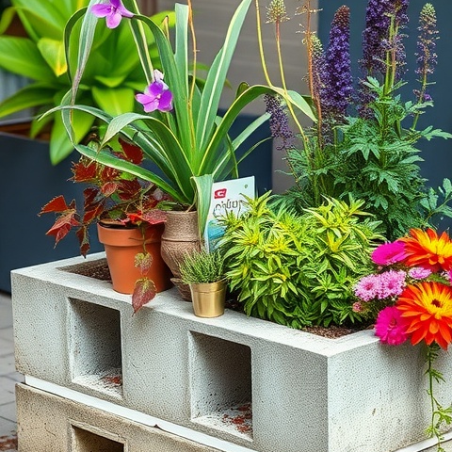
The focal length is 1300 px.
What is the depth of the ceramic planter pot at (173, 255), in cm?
279.5
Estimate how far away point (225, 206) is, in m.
2.832
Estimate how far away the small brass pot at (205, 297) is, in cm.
268.4
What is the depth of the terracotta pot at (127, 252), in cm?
286.9
